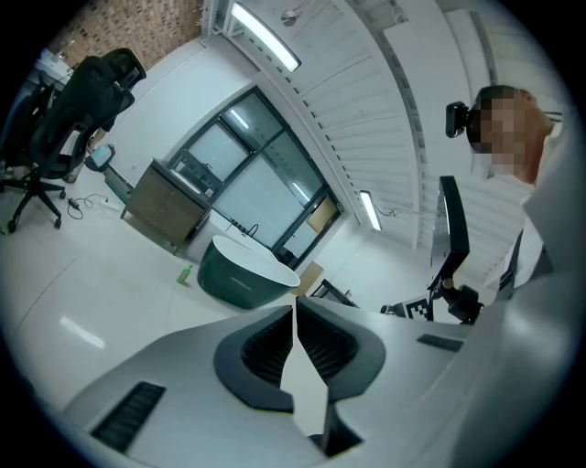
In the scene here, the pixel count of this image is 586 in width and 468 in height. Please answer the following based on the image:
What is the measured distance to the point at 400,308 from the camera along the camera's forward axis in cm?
19.6

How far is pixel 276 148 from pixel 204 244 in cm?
202.3

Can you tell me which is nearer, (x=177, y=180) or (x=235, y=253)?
(x=177, y=180)

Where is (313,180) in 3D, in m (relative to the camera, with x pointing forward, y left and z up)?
(2.932, -0.449, 1.132)

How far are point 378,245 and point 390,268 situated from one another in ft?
2.189

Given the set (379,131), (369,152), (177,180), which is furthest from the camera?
(369,152)

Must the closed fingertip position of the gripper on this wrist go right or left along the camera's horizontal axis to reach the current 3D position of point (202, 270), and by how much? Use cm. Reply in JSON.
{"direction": "left", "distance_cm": 94.8}

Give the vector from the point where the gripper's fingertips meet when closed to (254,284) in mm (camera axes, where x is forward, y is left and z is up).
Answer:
(1232, 411, -497)

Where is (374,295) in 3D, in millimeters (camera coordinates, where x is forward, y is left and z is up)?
(2704, -1851, -1462)

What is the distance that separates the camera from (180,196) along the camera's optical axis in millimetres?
1133

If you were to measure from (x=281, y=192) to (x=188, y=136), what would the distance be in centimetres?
184.2

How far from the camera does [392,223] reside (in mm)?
2729

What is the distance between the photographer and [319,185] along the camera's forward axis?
303.5 cm

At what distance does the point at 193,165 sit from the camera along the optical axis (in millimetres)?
1728

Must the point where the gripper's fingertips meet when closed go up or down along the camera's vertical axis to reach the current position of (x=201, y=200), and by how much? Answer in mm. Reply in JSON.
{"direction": "up", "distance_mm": 372}

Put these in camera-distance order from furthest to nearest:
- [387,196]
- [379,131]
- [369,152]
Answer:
1. [387,196]
2. [369,152]
3. [379,131]

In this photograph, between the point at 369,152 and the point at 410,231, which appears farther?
the point at 410,231

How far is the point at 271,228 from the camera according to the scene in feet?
9.315

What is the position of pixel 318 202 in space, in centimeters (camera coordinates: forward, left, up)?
(312.7, -57.6, 67.5)

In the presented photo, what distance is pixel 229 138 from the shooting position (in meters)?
1.851

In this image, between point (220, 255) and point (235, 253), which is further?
point (235, 253)

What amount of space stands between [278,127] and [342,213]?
8.306 ft

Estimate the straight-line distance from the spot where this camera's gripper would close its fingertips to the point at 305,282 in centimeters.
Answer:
357.4

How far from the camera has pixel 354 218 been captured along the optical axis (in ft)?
11.503

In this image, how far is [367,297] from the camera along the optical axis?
2.777m

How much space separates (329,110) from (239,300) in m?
2.840

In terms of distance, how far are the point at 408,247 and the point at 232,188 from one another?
3984mm
